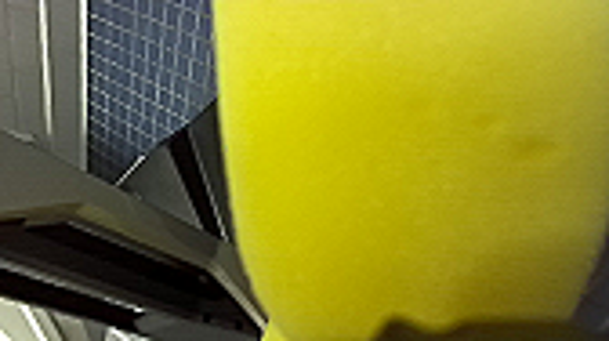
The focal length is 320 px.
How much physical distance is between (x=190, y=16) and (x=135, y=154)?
0.468m

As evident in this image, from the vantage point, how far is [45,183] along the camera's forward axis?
0.225 m

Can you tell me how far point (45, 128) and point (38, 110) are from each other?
0.063 metres

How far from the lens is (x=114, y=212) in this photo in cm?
25.0

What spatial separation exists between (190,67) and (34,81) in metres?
0.503

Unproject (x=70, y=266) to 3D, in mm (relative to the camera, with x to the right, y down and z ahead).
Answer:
(-163, 68, 228)

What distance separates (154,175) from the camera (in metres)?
0.530

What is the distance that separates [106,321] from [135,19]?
0.792 metres

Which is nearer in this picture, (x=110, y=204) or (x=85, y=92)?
(x=110, y=204)

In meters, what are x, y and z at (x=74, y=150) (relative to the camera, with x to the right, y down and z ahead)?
(-0.761, -0.078, 1.081)

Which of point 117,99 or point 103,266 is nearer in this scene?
point 103,266

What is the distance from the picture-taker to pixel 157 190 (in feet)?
1.753

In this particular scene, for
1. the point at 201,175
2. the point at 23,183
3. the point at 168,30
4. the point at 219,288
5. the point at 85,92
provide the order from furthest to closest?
the point at 85,92 → the point at 168,30 → the point at 201,175 → the point at 219,288 → the point at 23,183

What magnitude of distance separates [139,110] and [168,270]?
0.767 m

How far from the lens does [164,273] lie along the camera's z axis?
289mm

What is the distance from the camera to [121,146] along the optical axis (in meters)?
1.012

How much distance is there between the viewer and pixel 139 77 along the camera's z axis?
88.6cm

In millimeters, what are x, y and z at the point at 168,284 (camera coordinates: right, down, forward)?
(-113, 99, 281)

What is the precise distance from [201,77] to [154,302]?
0.628 m

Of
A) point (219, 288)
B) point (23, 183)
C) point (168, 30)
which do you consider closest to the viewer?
point (23, 183)

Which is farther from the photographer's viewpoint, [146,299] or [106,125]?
[106,125]

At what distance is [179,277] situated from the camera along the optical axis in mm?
298

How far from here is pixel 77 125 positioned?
105.6 centimetres
